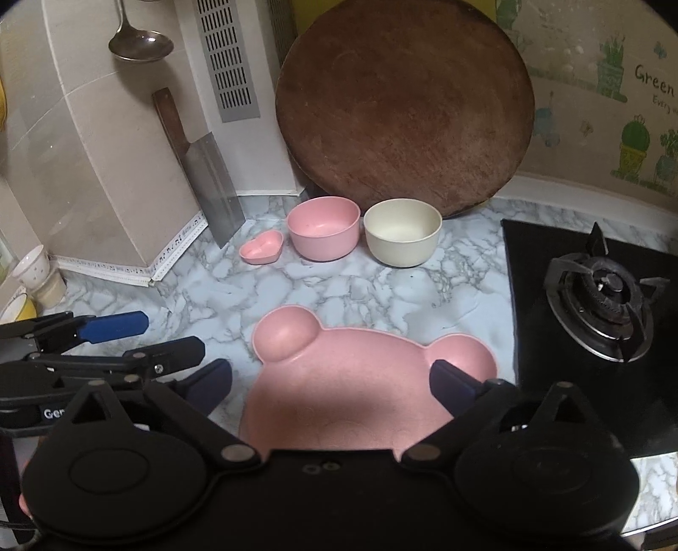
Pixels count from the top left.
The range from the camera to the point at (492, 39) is 26.5 centimeters.
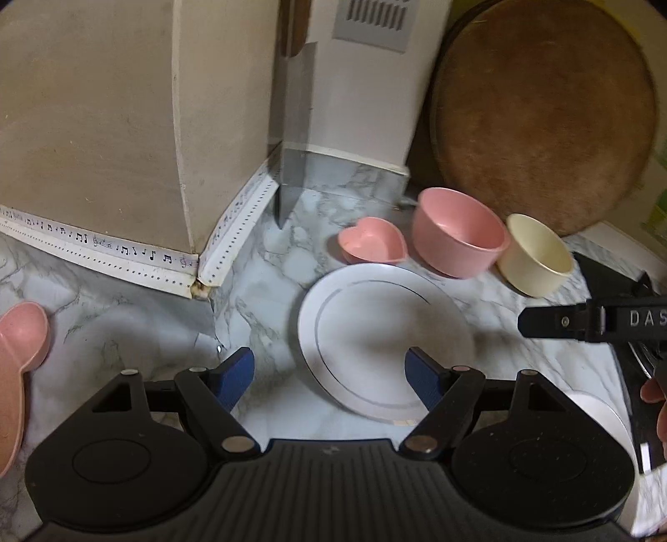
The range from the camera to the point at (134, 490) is 3.9 centimeters.
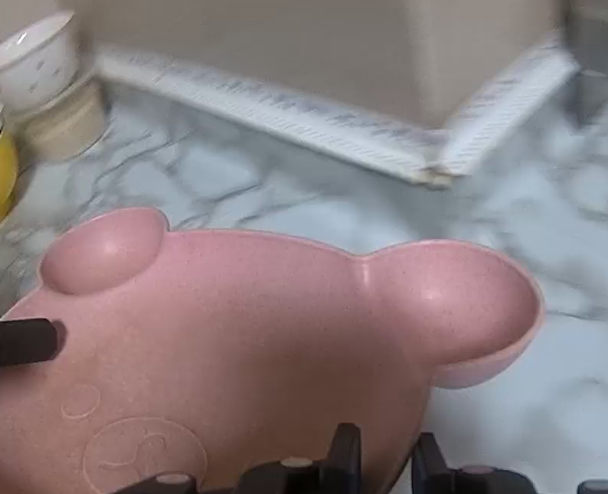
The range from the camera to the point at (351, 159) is 32.3 centimeters.
